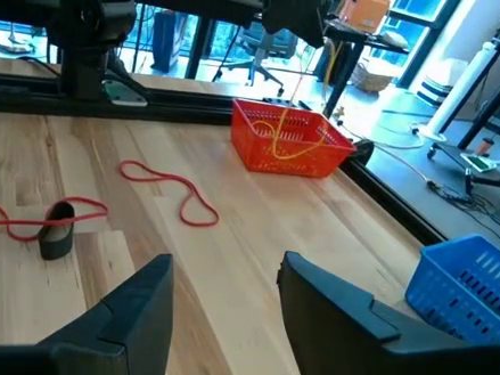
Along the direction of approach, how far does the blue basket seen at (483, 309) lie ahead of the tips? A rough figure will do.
Approximately 15 cm.
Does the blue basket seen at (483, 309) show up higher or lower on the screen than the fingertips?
Lower.
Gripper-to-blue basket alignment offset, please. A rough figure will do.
22 cm right, 13 cm down.
